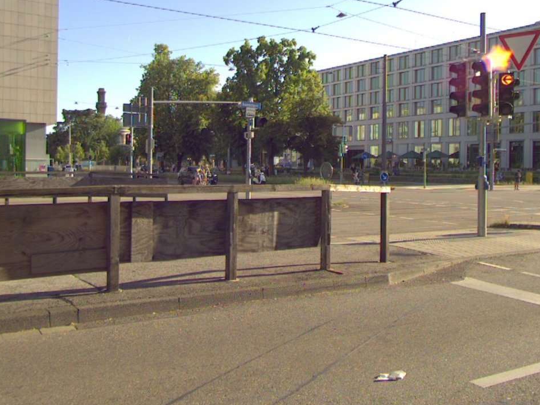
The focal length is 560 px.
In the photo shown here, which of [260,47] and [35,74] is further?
[260,47]

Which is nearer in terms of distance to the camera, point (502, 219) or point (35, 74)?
point (502, 219)

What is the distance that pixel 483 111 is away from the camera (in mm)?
11227

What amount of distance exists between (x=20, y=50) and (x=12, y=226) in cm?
3566

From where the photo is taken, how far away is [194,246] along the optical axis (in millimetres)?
6314

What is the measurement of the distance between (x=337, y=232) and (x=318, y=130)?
4653cm

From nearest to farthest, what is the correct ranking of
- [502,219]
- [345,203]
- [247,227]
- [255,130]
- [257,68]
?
[247,227] < [502,219] < [345,203] < [257,68] < [255,130]

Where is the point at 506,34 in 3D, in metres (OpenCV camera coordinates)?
(4.64, -3.19, 11.23)

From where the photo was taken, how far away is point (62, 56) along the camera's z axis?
3598cm

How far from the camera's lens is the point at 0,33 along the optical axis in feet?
116

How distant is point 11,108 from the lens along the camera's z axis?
36.1 m

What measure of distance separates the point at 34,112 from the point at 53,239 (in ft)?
115

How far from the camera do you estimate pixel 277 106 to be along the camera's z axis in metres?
60.6

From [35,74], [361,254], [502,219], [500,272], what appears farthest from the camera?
[35,74]

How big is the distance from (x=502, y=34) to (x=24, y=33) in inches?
1326

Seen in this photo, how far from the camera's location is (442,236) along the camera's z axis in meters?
10.9

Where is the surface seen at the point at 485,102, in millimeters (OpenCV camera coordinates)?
(4164, -1886, 11135)

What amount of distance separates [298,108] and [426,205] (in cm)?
3933

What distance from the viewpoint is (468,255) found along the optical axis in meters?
9.25

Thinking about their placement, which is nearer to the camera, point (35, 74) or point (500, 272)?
point (500, 272)

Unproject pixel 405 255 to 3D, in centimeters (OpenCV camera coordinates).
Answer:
(198, 74, 856)

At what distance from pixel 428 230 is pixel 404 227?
81 cm

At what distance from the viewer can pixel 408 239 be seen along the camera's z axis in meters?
10.6
